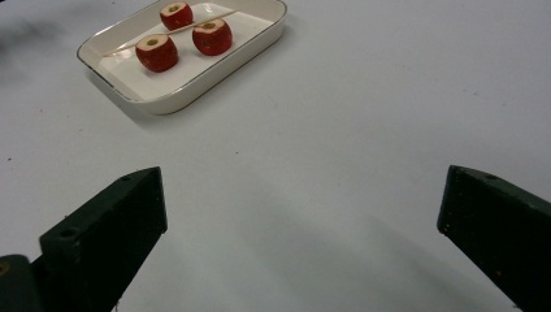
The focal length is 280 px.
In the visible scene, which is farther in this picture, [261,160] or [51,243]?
[261,160]

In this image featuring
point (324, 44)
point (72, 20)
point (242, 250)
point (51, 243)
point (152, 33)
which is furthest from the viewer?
point (72, 20)

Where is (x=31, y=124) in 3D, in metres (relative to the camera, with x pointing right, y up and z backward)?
(-0.192, 0.026, -0.221)

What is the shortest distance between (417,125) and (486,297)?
0.283ft

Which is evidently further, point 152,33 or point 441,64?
point 152,33

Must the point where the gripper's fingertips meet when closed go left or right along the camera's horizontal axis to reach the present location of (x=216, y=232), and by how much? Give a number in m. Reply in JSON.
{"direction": "left", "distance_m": 0.037}

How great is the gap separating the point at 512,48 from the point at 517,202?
17.2cm

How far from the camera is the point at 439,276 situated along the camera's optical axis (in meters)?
0.11

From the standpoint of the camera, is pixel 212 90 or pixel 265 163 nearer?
pixel 265 163

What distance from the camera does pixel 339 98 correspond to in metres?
0.18

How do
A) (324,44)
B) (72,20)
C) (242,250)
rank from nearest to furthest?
(242,250) → (324,44) → (72,20)

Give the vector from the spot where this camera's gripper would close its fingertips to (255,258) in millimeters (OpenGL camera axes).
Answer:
(-17, -37, -12)

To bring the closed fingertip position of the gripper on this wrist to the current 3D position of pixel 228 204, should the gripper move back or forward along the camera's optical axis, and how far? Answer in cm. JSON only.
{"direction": "forward", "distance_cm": 3.2}

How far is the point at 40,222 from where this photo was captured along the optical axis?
158 millimetres

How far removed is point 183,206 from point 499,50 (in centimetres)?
21.7

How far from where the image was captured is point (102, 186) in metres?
0.17

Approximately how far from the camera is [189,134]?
182 millimetres

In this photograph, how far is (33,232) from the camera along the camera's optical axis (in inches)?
6.10

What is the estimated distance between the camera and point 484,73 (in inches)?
6.68

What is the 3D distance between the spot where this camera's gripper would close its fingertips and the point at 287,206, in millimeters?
30

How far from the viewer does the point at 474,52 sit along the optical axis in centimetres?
18.2

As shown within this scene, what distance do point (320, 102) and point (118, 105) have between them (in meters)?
0.15

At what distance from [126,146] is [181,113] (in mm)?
41

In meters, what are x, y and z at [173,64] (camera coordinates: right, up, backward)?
(-0.082, 0.076, -0.230)

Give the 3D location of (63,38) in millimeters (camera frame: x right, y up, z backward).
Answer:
(-240, 134, -317)

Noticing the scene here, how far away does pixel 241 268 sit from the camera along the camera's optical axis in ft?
0.40

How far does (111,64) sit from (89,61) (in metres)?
0.02
